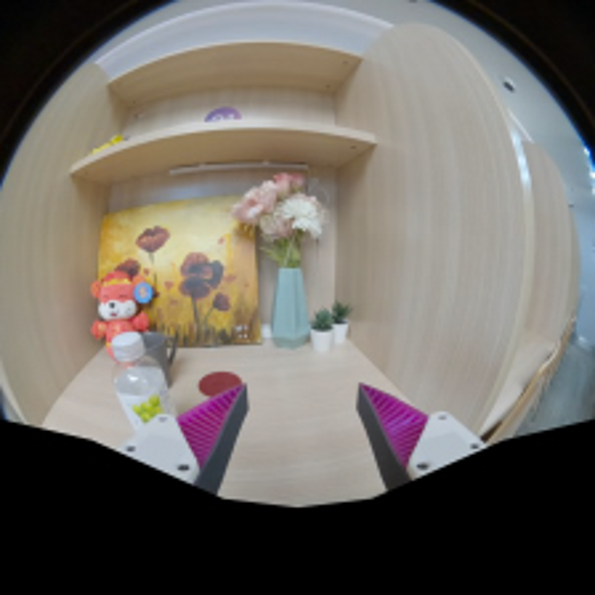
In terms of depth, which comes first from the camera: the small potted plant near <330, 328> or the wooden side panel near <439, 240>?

wooden side panel

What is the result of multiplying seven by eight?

Fifty-six

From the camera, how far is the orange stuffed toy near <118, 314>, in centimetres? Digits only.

42.4

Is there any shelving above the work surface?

Yes, there is.

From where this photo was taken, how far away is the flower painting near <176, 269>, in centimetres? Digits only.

54.5

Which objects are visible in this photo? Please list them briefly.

Stuffed toy, bottle, mug, flower painting, vase of flowers, potted plants, red disc

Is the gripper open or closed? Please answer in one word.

Open

